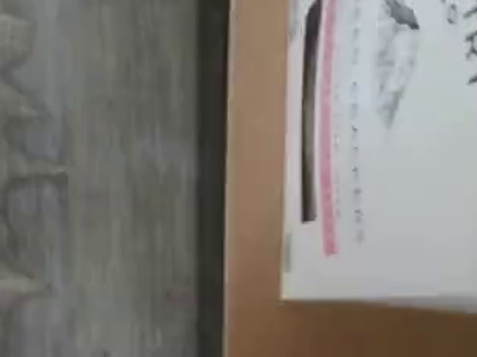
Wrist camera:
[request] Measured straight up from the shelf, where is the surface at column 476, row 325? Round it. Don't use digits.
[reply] Zero inches
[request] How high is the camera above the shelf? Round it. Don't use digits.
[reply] Thirteen inches
